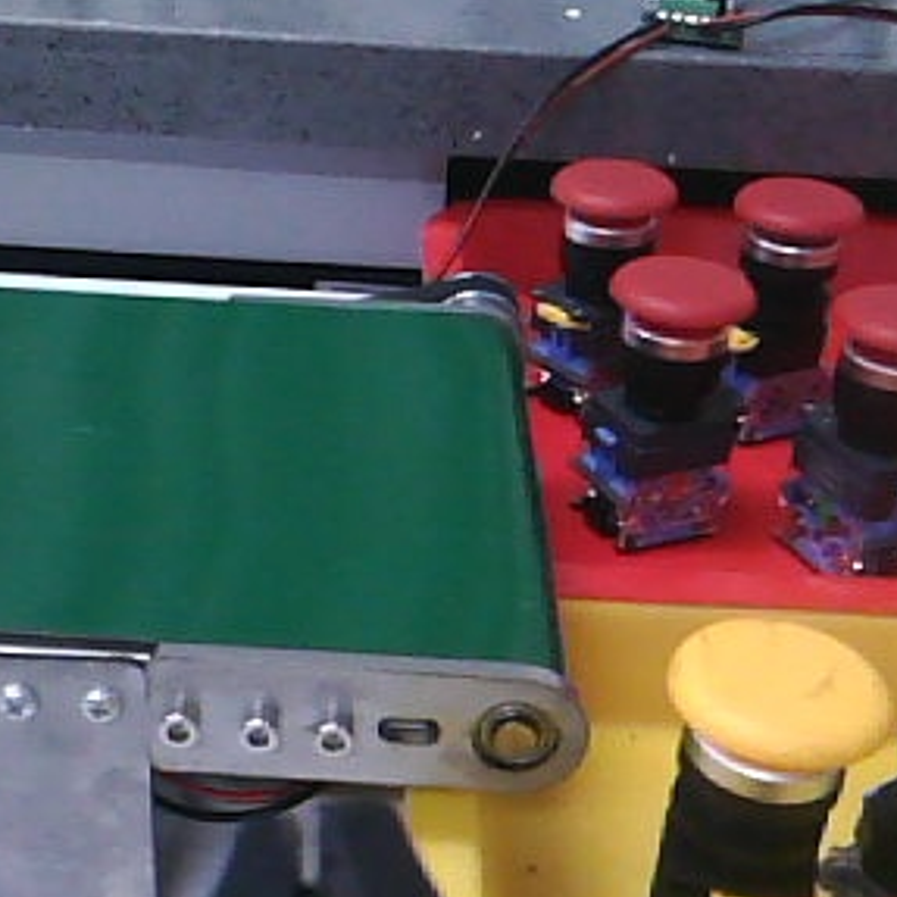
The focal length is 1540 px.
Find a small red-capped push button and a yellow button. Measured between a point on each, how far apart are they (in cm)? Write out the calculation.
Small red-capped push button: pixel (682, 304), depth ≈ 40.0 cm
Yellow button: pixel (789, 701), depth ≈ 26.5 cm
Gap in the image plane ≈ 8.8 cm
Depth gap = 40.0 - 26.5 = 13.5 cm
Total distance = √(gap in the image plane² + depth gap²) = √(8.8² + 13.5²) = 16.1 cm
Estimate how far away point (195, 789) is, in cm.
33.4
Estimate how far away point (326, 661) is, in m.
0.283
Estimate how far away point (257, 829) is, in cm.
10.7
